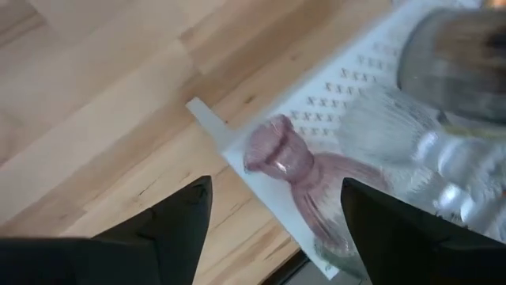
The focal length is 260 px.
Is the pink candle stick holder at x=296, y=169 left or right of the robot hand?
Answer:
Right
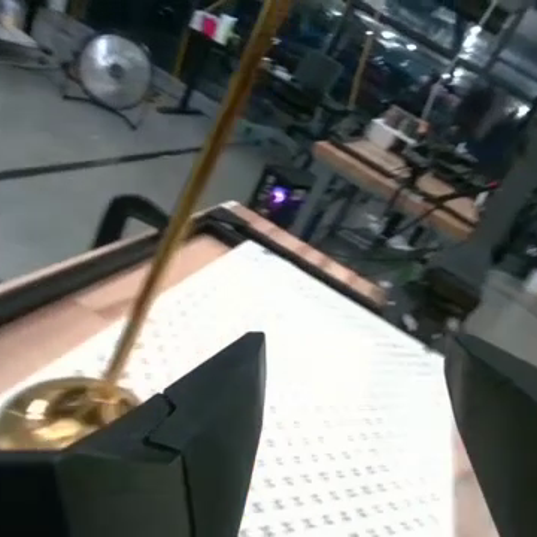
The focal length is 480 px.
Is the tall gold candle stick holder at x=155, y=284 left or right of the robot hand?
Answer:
Left
